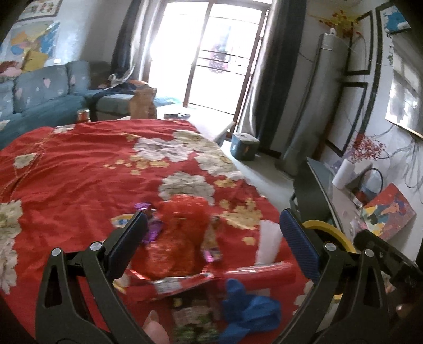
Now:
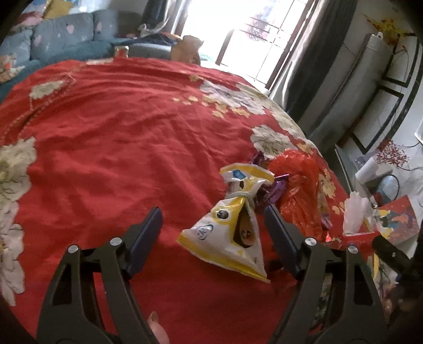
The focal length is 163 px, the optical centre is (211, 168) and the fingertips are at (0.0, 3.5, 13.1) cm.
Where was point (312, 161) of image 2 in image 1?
[200, 201]
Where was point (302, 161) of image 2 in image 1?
[180, 204]
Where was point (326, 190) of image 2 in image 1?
[243, 221]
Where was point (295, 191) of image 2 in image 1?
[167, 234]
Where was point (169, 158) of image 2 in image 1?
[88, 214]
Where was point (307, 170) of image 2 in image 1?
[187, 211]
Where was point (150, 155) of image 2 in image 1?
[79, 212]
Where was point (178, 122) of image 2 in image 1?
[100, 186]
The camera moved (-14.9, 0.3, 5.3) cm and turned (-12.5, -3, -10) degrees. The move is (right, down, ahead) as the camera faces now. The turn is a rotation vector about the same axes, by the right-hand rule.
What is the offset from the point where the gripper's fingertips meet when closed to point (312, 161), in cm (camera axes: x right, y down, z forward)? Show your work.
Same point in image 1: (200, 201)
Lens distortion: too large to triangulate
Depth ≈ 19.7 cm
Right of the camera ≈ 14.2 cm
Down from the camera ≈ -1.0 cm
Offset = (right, down, depth) − fingertips = (14.2, -1.0, 19.7) − (0.0, 3.5, 13.1) = (14.2, -4.5, 6.6) cm
Between the fingers? no
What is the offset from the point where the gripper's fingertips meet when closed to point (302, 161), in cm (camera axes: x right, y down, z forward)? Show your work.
Same point in image 1: (180, 204)
Lens distortion: too large to triangulate
Depth ≈ 18.5 cm
Right of the camera ≈ 11.6 cm
Down from the camera ≈ -1.0 cm
Offset = (right, down, depth) − fingertips = (11.6, -1.0, 18.5) − (0.0, 3.5, 13.1) = (11.6, -4.5, 5.4) cm
Between the fingers? no
